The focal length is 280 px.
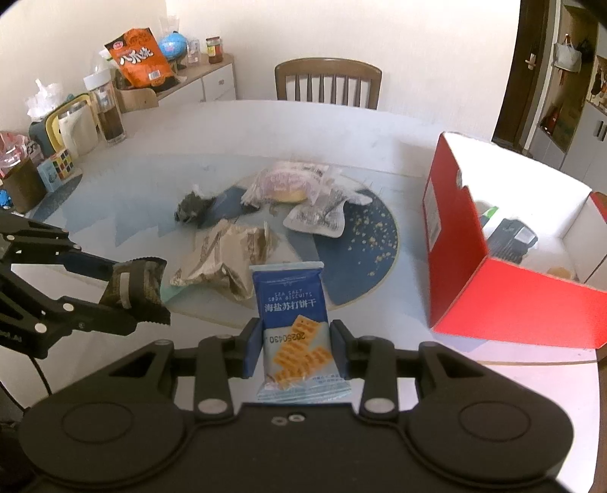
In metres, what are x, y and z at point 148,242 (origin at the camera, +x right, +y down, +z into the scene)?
(-0.191, -0.021, 0.325)

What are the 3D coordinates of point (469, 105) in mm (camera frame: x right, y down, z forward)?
(795, -712, 988)

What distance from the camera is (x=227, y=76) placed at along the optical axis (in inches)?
43.02

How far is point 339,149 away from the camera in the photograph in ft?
1.514

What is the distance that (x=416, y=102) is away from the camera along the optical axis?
1.069 meters

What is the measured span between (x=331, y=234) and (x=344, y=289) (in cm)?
6.7

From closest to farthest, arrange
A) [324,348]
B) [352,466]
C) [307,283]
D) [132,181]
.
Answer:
1. [352,466]
2. [324,348]
3. [307,283]
4. [132,181]

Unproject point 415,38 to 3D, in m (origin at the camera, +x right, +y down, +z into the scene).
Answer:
(0.499, -0.931, 0.839)

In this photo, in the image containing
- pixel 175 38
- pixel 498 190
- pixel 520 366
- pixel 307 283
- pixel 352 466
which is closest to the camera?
pixel 352 466

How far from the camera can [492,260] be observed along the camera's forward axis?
155 millimetres

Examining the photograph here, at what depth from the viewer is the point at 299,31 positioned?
0.937 m

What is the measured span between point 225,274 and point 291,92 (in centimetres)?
114.6

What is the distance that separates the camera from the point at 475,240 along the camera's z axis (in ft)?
0.574

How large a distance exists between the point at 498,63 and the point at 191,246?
1400mm

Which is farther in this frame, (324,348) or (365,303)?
(365,303)

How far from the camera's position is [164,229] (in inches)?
13.34

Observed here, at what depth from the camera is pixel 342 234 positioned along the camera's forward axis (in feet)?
1.068

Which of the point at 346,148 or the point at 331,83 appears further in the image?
the point at 331,83

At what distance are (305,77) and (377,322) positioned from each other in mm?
1188

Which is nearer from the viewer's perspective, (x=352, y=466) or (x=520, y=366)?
(x=352, y=466)

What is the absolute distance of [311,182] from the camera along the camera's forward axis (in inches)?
12.57

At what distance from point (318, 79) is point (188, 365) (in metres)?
1.302

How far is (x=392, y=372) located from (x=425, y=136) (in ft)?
1.912
